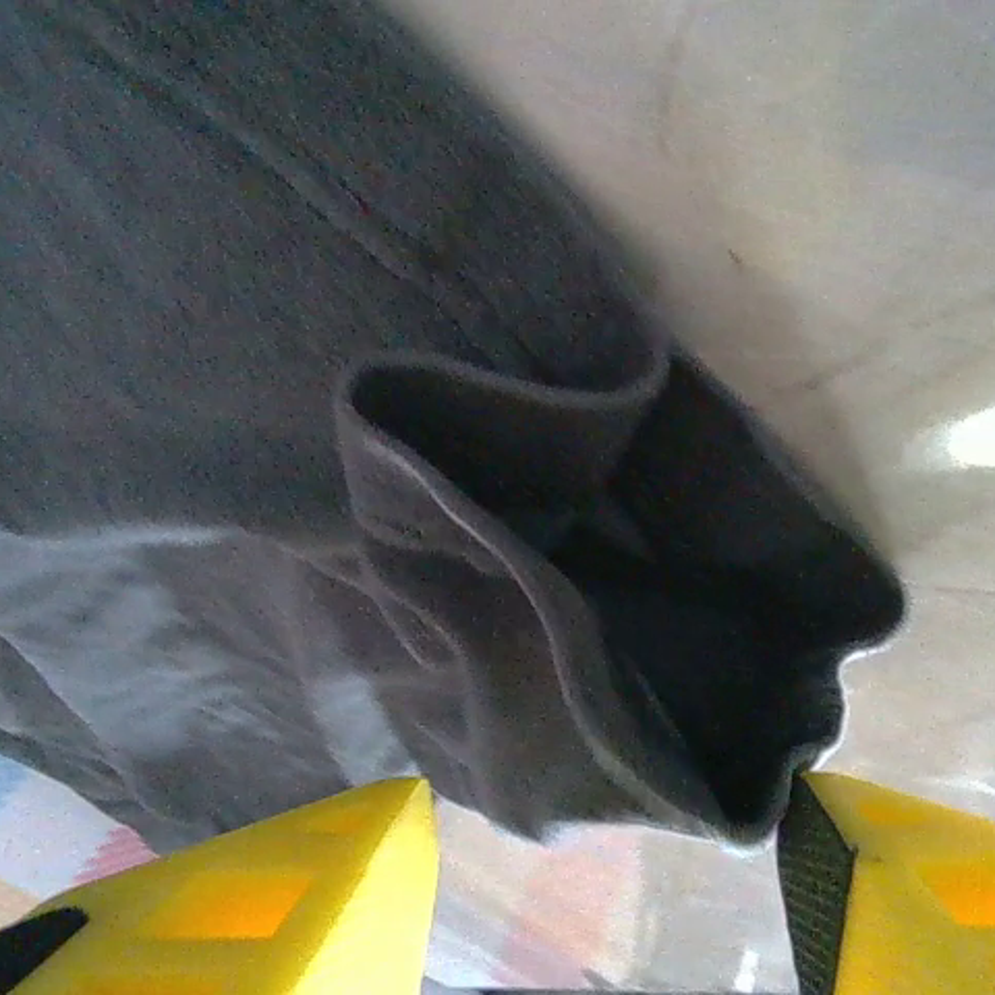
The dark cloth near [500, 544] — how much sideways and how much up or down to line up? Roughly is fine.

Left by 1cm, up by 3cm

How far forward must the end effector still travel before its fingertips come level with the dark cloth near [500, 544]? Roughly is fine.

1cm

